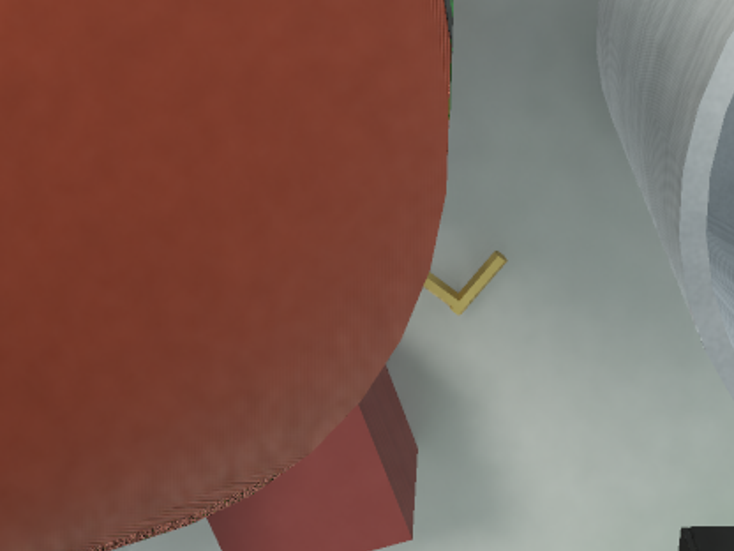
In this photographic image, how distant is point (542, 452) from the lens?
0.881 feet

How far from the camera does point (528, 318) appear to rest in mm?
258

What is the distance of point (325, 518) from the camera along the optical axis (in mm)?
238

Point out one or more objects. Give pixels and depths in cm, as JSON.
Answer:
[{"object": "bottle", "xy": [29, 239], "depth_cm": 6.0}, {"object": "cube", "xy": [329, 497], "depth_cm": 23.6}]

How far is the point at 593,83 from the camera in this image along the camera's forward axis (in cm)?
24.0

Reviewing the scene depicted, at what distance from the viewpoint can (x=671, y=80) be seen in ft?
0.516

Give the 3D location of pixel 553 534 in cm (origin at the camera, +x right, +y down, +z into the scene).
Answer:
(3.9, 5.5, 27.6)

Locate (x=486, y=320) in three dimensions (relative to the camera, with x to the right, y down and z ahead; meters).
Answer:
(0.024, 0.009, 0.258)

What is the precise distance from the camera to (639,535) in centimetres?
27.4

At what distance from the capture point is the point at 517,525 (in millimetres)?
275

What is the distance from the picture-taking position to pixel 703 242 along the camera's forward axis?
0.146 m
